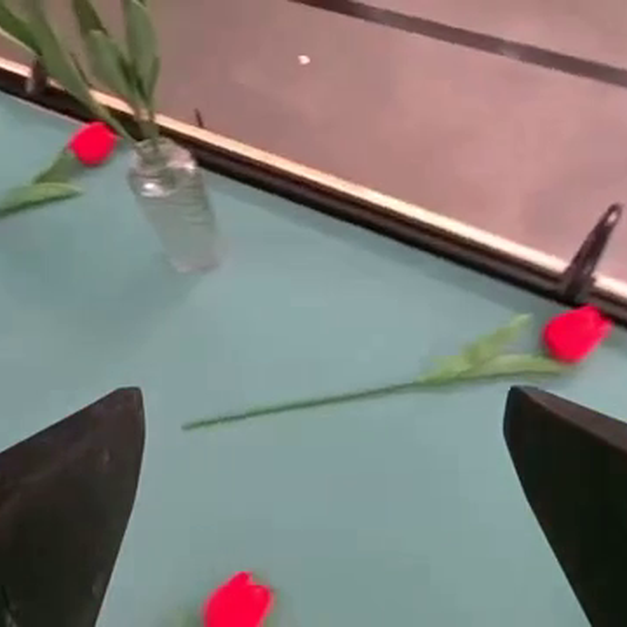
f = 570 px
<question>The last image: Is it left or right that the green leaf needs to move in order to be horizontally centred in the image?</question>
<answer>Right</answer>
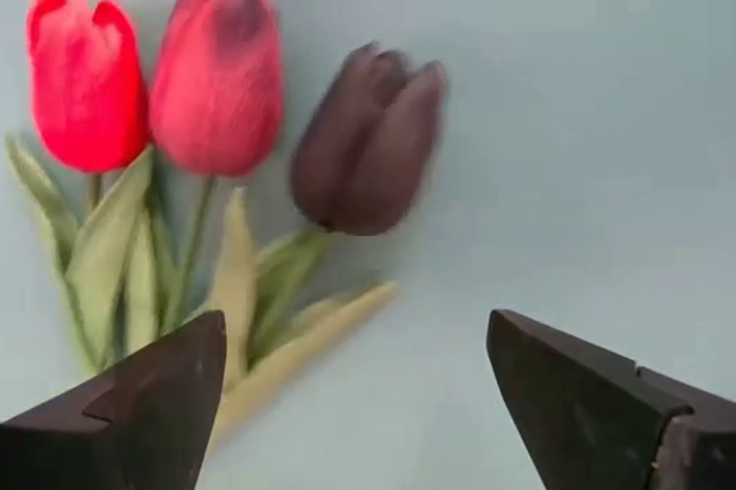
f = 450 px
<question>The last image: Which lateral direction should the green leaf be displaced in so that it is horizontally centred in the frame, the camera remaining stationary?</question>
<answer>Right</answer>
